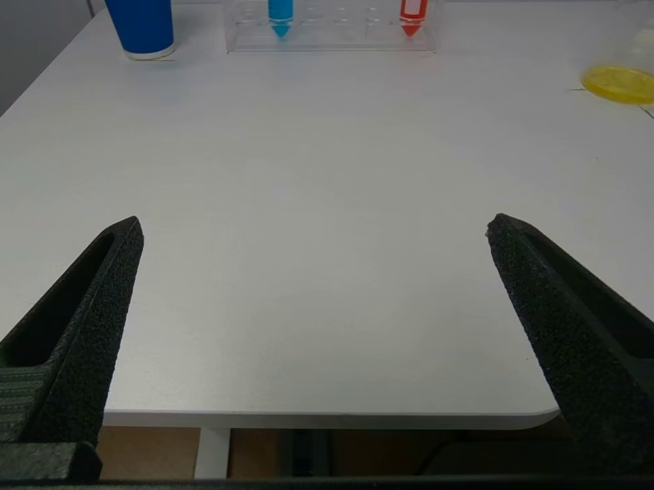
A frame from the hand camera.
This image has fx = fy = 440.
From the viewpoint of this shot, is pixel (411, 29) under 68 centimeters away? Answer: yes
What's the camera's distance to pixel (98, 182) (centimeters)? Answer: 32.9
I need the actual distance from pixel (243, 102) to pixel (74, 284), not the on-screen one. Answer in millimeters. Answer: 373
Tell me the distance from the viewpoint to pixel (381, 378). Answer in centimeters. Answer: 23.0
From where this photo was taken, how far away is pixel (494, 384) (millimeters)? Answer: 232
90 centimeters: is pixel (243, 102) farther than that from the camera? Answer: no
